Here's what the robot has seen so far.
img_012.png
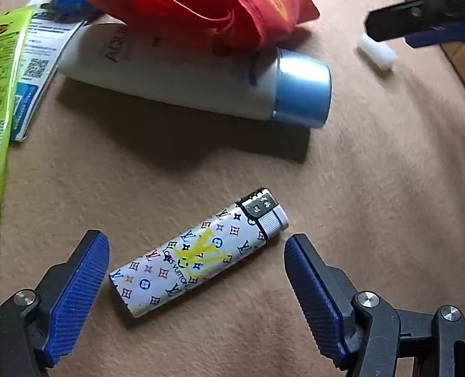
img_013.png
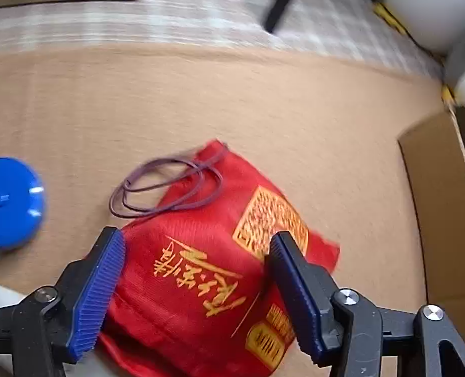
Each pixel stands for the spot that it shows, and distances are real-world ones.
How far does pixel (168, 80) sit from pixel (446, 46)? That's roughly 0.362 metres.
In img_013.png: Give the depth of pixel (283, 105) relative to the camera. The depth is 0.215 metres.
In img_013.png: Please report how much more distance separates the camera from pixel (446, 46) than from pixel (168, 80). Pixel (446, 46) sits 0.113 metres further back.
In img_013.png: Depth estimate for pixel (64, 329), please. I'd estimate 0.064 metres.
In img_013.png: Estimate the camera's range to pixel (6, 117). Somewhere near 0.145 metres.
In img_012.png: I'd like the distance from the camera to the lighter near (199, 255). Its depth is about 0.128 metres.
